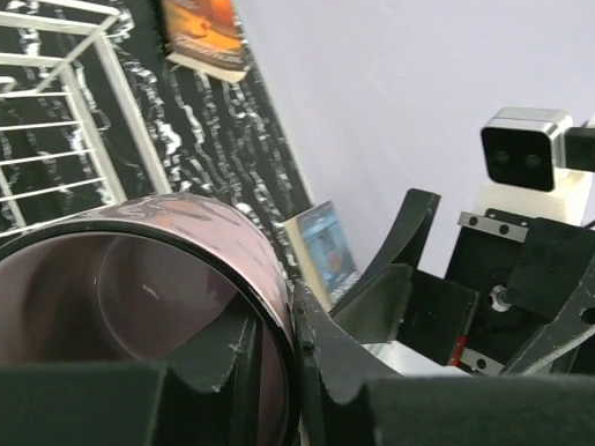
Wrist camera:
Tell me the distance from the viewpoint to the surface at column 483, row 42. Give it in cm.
66.2

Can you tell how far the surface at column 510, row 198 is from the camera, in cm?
27.2

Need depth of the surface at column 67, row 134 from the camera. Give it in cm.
43.1

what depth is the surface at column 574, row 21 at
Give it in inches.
24.0

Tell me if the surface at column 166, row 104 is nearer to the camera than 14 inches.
No

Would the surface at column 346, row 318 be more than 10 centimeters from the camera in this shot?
Yes

